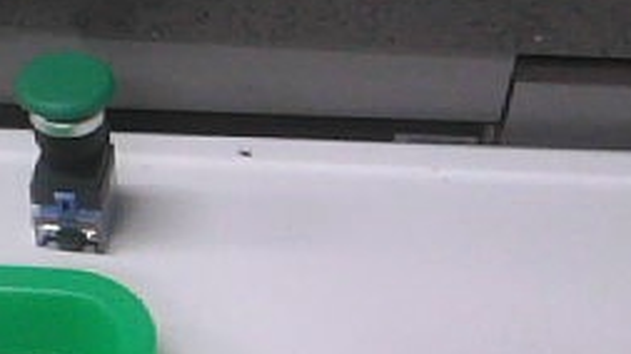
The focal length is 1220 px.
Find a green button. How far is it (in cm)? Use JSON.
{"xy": [63, 88], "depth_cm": 46.6}
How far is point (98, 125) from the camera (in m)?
0.47
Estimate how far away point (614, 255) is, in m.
0.52
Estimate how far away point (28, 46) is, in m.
0.54
